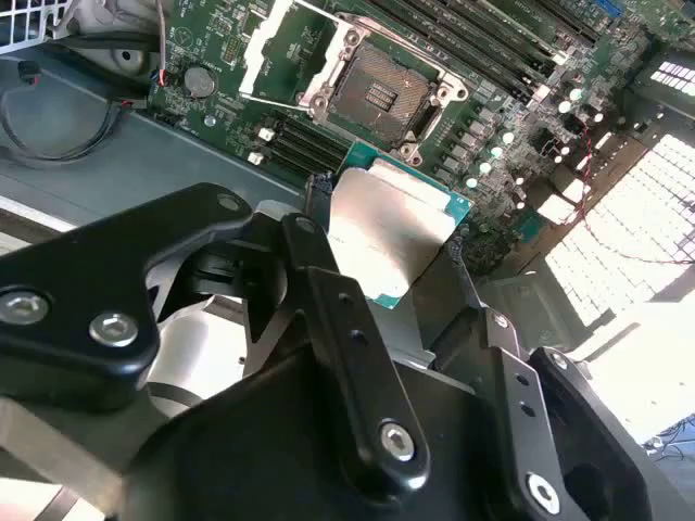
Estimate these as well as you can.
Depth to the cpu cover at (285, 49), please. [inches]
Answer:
About 11.1 in.
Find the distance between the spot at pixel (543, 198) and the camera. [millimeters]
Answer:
About 315 mm.
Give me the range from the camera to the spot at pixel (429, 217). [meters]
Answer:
About 0.159 m.
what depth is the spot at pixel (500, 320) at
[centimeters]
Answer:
About 12.1 cm.
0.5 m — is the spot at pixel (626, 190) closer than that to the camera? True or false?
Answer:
True.
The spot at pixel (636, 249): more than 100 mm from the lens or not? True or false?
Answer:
True.
